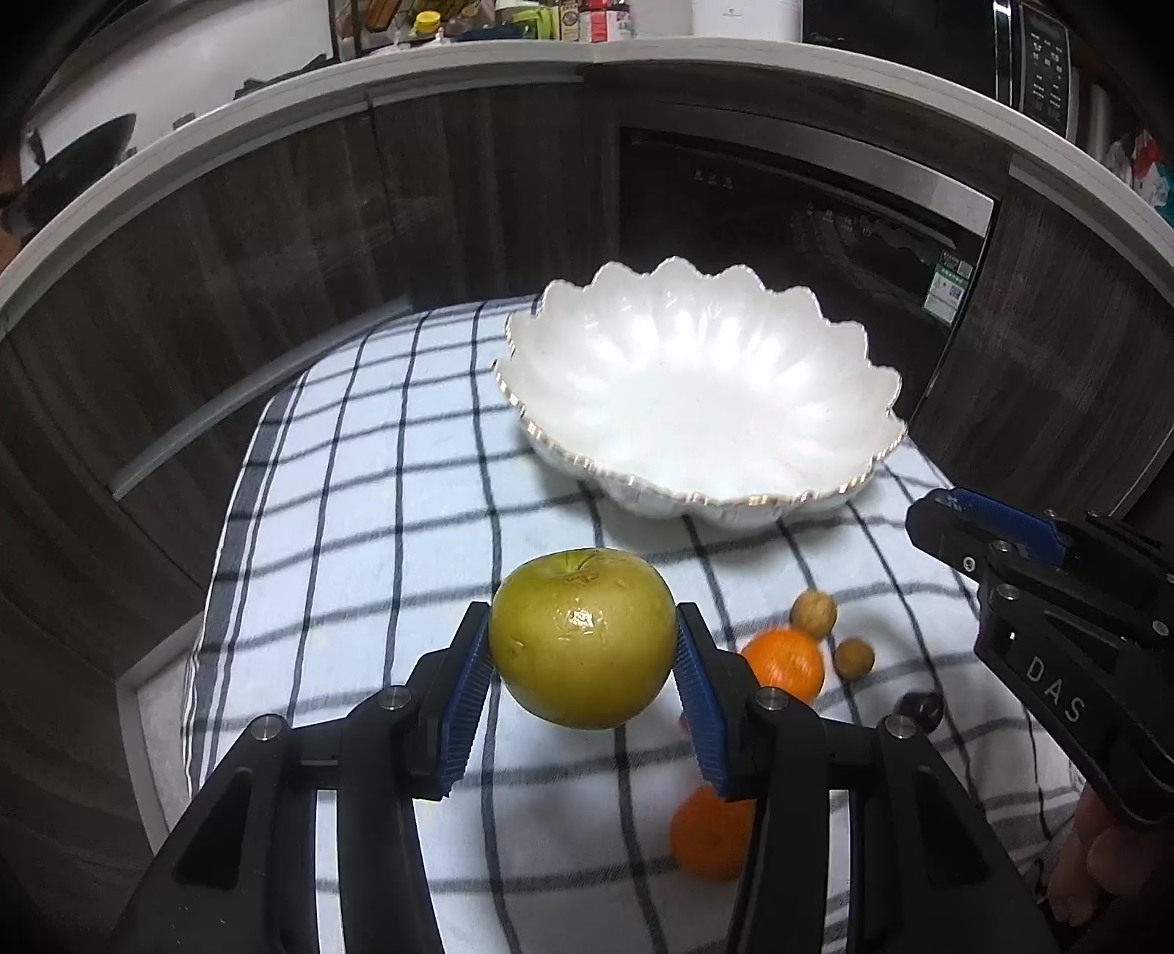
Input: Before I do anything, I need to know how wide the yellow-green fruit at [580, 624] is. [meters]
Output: It's about 0.043 m across.
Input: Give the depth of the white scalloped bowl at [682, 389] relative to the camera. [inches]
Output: Roughly 13.9 in from the viewpoint.
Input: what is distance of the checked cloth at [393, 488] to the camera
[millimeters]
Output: 302 mm or so.
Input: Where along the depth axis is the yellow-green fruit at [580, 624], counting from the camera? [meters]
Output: Approximately 0.093 m.
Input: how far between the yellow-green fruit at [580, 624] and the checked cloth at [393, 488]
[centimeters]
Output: Straight line: 25.0 cm.
